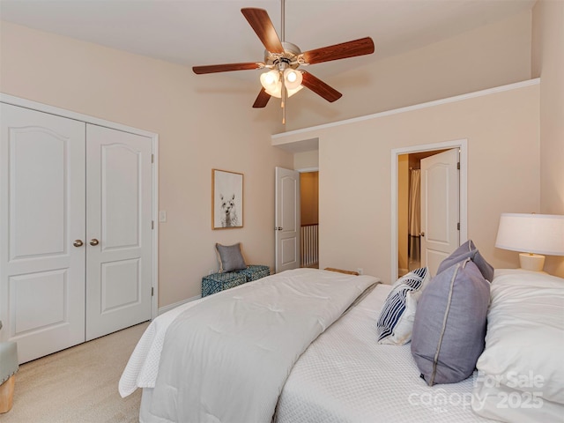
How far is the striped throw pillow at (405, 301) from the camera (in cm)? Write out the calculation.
Edge pixels: (418, 268), (394, 345)
Real span: about 38.1 cm
Apparent span = sqrt((418 - 394)^2 + (345 - 268)^2) = 81 px
Focal length: about 260 px
Depth = focal length * real span / apparent span = 260 * 38.1 / 81 = 122.3 cm
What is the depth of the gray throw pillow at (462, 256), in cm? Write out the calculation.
Edge pixels: (439, 265), (494, 274)
Real span: about 29.5 cm
Apparent span = sqrt((494 - 439)^2 + (274 - 265)^2) = 56 px
Depth = focal length * real span / apparent span = 260 * 29.5 / 56 = 137.0 cm
